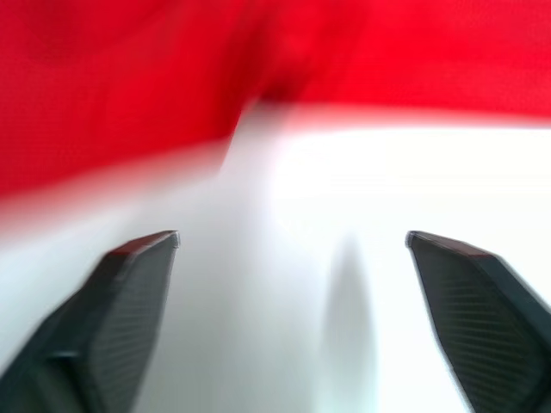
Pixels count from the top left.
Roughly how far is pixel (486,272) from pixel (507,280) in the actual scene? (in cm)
0.4
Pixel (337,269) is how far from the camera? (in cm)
12.9
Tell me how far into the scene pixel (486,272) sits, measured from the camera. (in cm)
6.8
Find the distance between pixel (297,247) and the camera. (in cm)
13.3
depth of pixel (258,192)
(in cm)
14.4
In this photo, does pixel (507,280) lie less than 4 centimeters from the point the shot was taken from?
no
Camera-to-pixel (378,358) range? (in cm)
11.6
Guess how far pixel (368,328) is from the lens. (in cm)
12.0
